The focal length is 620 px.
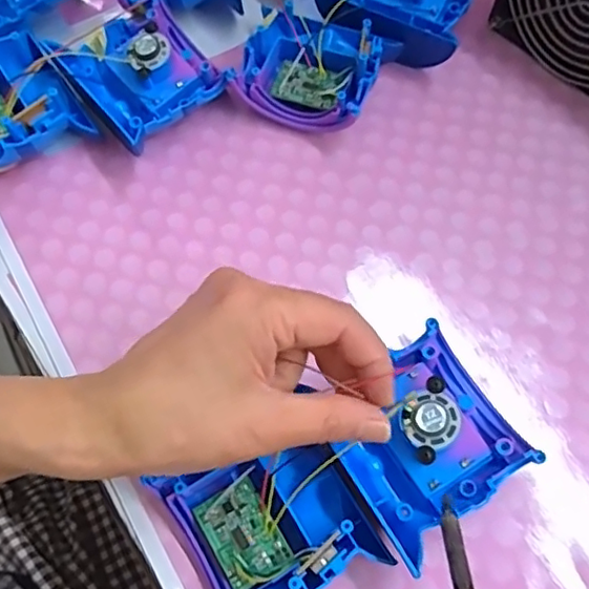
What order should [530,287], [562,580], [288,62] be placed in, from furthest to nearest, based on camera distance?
[288,62]
[530,287]
[562,580]

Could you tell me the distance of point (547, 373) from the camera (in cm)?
33.3

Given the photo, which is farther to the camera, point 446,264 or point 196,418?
point 446,264

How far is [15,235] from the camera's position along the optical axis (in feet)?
1.185

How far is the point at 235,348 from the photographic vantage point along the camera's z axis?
0.225 metres

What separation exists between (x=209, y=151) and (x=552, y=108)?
0.736ft

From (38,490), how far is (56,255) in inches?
8.51

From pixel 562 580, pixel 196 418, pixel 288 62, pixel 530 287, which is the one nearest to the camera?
pixel 196 418

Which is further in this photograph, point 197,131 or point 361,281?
point 197,131

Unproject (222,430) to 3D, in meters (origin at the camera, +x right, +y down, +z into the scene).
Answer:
(-0.026, 0.049, 0.222)

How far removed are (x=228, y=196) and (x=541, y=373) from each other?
20.2 centimetres

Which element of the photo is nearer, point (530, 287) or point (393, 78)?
point (530, 287)

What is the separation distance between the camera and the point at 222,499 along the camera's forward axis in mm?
288

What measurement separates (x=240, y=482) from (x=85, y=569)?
206 mm

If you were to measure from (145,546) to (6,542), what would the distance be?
19.2 centimetres

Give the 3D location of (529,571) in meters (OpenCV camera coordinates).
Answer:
(0.110, 0.129, 0.294)

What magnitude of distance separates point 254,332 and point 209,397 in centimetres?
2.8

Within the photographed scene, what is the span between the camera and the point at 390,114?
15.88 inches

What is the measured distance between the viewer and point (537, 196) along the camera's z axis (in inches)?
14.89

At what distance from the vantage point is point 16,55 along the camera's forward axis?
0.381 meters

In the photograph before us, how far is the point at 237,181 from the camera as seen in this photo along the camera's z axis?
0.378 metres

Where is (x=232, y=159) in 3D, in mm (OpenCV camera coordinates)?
(-39, -84, 386)

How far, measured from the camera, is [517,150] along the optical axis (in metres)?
0.392
